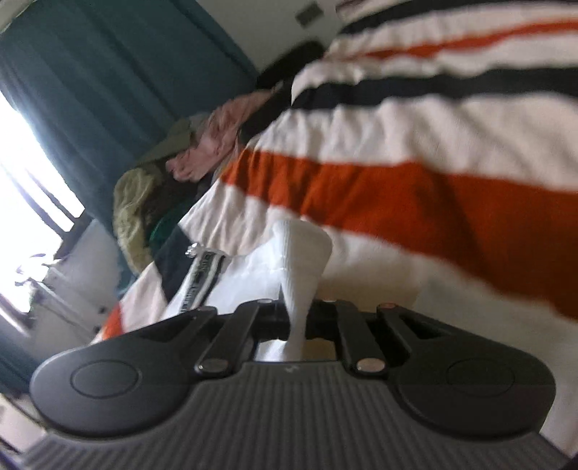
**Question:** What's the depth to the spot at pixel <299, 174>? A rough figure will do.
**Answer:** The spot at pixel <299, 174> has a depth from the camera of 0.34 meters.

**Question:** What's the depth to the spot at pixel <489, 388>? A rough figure will do.
**Answer:** The spot at pixel <489, 388> has a depth from the camera of 0.04 meters.

**Question:** What's the depth to the spot at pixel <384, 249>? A rough figure will do.
**Answer:** The spot at pixel <384, 249> has a depth from the camera of 0.19 meters.

**Question:** What's the depth to the spot at pixel <260, 42>? A rough figure will do.
**Answer:** The spot at pixel <260, 42> has a depth from the camera of 1.41 meters.

**Question:** What's the depth to the spot at pixel <396, 254>? A rough figure will do.
**Answer:** The spot at pixel <396, 254> has a depth from the camera of 0.18 meters.

**Question:** What's the depth to the spot at pixel <471, 93>? A rough figure will do.
**Answer:** The spot at pixel <471, 93> has a depth from the camera of 0.22 meters.

